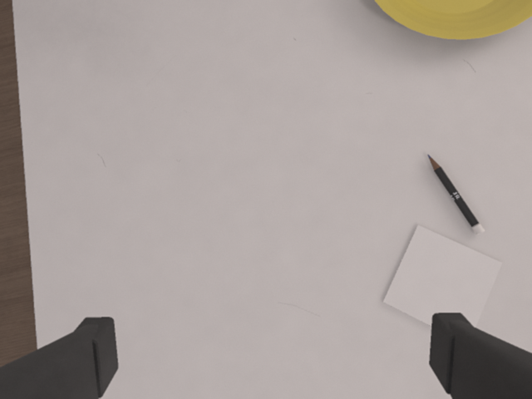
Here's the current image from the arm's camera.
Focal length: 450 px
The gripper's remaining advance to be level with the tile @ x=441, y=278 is 23.7 cm.
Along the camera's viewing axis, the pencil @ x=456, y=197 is 41.0 cm out.
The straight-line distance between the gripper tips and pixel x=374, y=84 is 36.1 cm.
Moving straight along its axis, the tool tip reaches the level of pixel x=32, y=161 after 34.3 cm.
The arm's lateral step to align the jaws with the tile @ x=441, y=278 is 15.2 cm right.
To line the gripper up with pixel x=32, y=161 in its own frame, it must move 1.6 cm up.
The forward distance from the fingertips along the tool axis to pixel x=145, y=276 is 27.3 cm.
